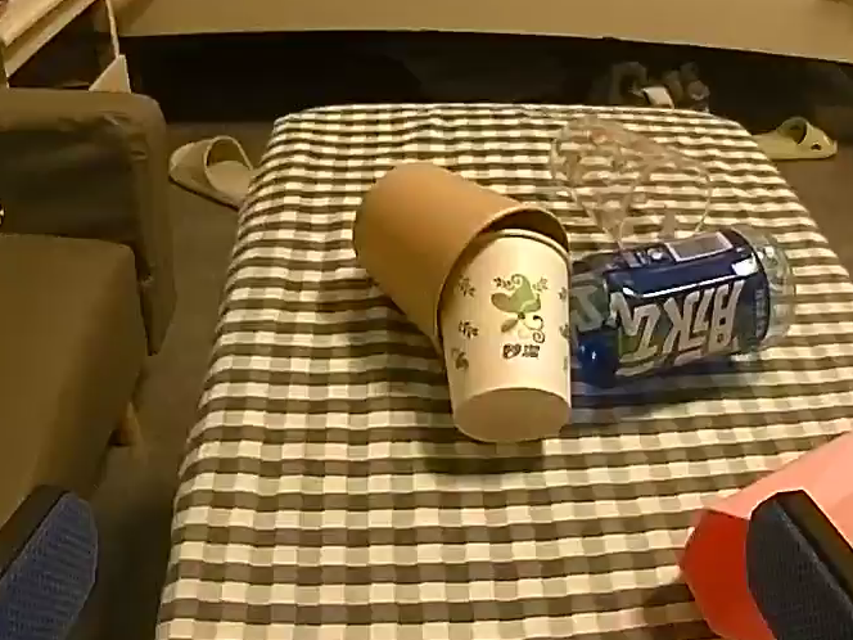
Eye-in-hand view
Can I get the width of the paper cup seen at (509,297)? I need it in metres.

It measures about 0.058 metres.

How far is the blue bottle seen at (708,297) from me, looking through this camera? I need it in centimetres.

It's about 36.6 centimetres away.

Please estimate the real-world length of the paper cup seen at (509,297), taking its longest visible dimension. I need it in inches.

I'd say 3.9 inches.

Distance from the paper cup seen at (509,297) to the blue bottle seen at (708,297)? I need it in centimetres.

It's about 10.0 centimetres.

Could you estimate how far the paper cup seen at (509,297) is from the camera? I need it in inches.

Roughly 14.0 inches.

